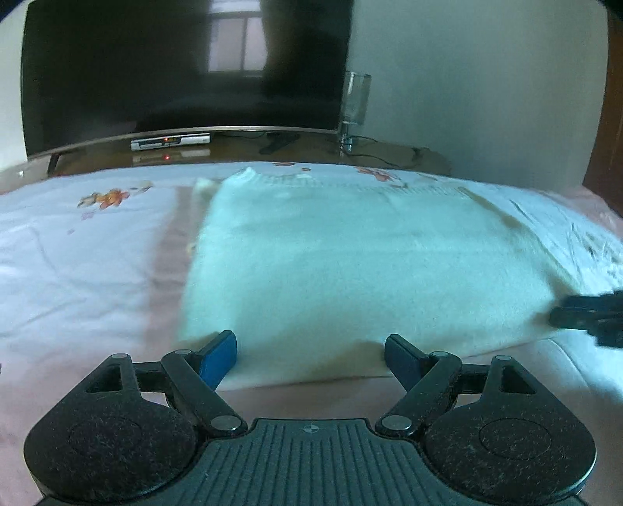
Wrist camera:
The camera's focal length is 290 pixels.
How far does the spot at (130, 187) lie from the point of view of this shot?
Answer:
I'd estimate 0.312 meters.
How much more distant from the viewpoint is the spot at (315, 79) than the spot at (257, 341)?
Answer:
Approximately 0.553 meters.
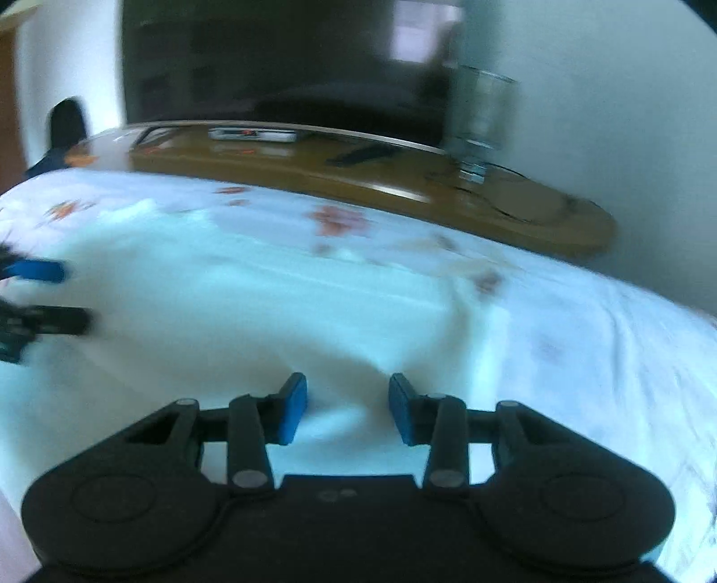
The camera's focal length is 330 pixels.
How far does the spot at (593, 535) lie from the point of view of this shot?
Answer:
I'd estimate 0.034 meters.
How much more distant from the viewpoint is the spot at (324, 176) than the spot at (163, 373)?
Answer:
Approximately 0.503 meters.
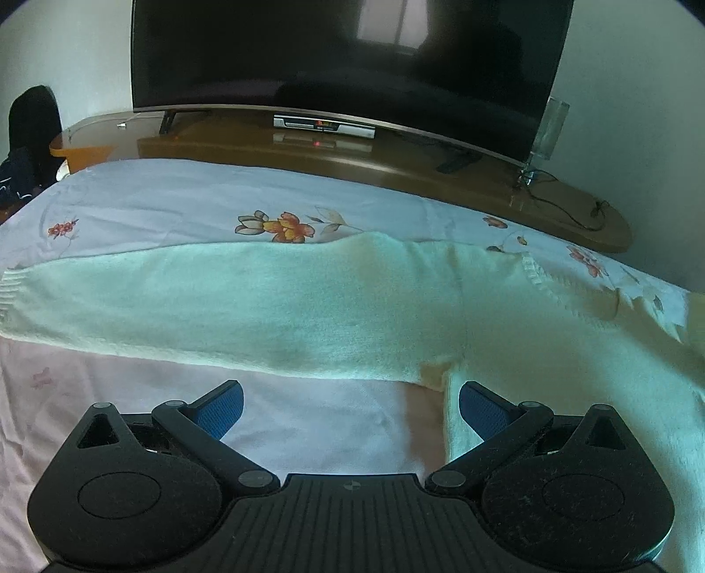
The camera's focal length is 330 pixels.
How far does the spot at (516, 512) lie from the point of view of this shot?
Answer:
I'd estimate 0.046 meters.
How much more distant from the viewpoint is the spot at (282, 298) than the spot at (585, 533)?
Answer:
Approximately 0.187 meters.
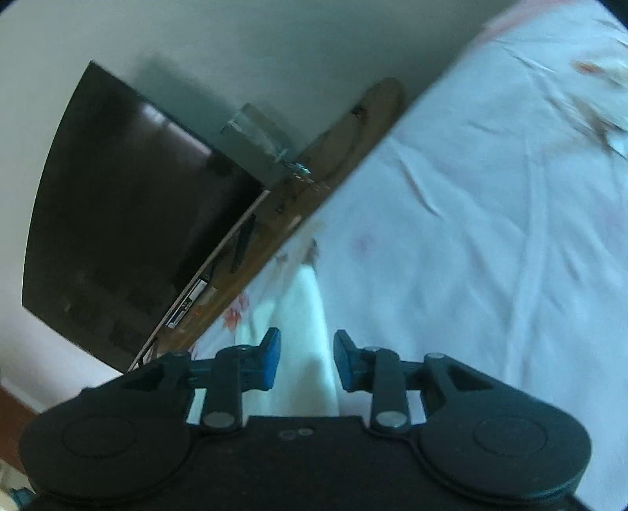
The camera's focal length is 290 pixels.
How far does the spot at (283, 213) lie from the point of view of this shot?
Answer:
I'd estimate 0.761 meters.
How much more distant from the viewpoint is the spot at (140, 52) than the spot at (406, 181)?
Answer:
Approximately 0.428 meters.
